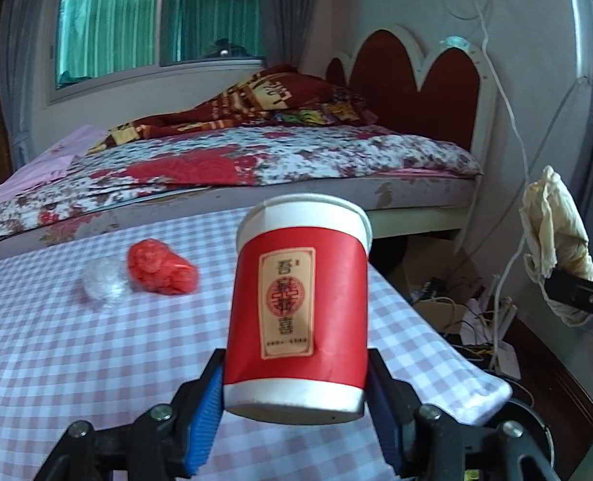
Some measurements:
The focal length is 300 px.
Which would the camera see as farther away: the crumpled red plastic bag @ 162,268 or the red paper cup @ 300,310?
the crumpled red plastic bag
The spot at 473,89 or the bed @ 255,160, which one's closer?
the bed @ 255,160
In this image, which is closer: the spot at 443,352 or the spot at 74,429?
the spot at 74,429
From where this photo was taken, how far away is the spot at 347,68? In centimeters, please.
approx. 162.4cm
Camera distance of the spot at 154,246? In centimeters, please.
approx. 33.6cm
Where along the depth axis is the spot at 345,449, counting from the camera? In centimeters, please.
approx. 18.1cm
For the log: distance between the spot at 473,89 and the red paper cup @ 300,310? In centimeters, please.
approx. 114.6cm
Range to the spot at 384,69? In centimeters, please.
approx. 129.2cm
